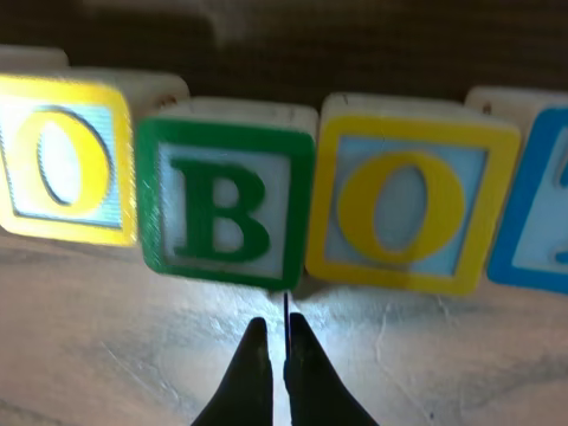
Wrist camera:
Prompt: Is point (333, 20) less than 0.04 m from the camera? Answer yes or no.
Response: No

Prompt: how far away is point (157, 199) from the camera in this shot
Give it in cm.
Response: 6.2

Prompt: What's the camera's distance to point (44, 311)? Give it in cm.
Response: 12.1

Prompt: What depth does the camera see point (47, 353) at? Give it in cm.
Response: 12.7

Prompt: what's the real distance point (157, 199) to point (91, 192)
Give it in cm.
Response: 1.3

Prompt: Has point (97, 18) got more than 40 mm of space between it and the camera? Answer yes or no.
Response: Yes

